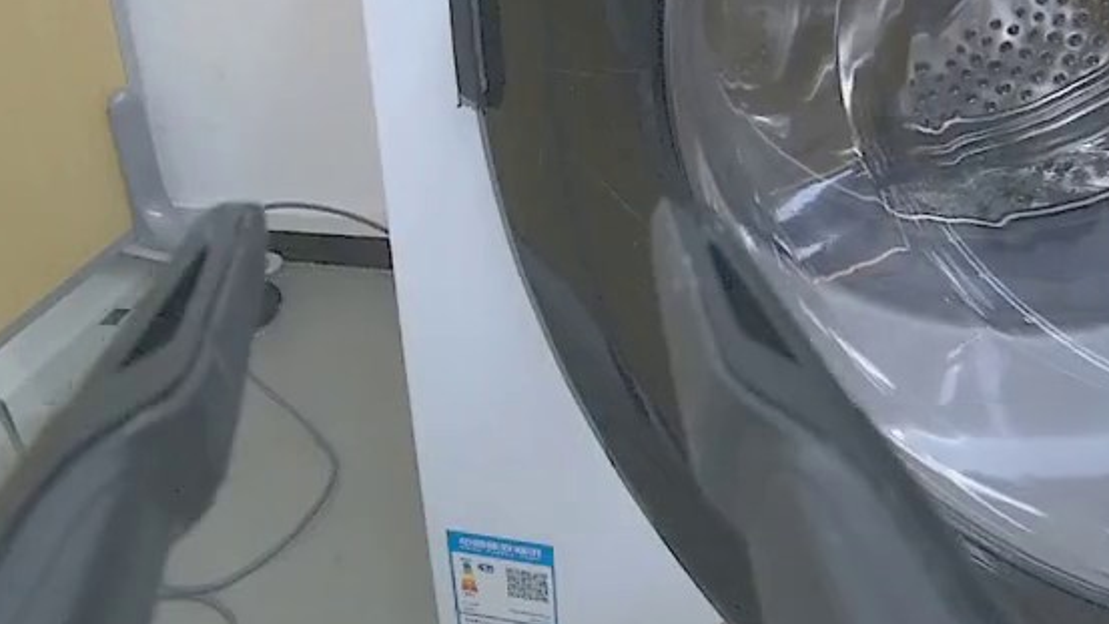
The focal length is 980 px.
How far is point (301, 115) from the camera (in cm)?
117.4
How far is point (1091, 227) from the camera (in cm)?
46.5
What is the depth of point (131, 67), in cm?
117.2
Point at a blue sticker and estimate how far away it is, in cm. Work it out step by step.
Location: (494, 564)
Endpoints: (454, 599), (556, 595)
Size in pixels = √((556 - 454)² + (599 - 595)²) = 102 px
Real size ≈ 7.0 cm
Distance = focal length · real size / size in pixels = 980 · 7.0 / 102 = 67.3 cm
